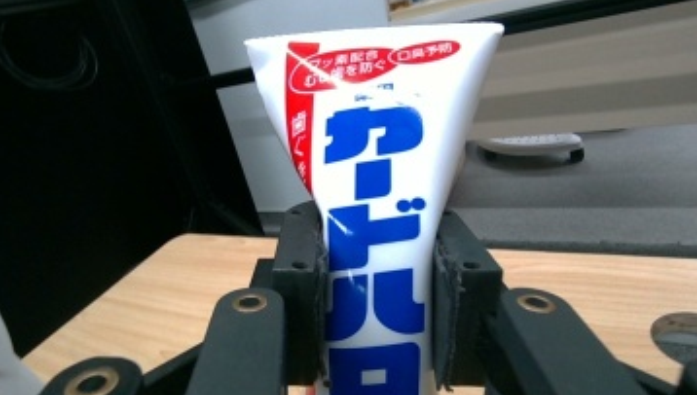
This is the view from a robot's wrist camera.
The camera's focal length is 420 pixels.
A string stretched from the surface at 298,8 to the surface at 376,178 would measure 139.9 cm.
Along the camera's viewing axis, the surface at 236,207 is 167.2 cm out.
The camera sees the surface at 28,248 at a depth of 118.4 cm.
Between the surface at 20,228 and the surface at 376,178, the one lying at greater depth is the surface at 20,228.
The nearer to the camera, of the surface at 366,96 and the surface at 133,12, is the surface at 366,96.
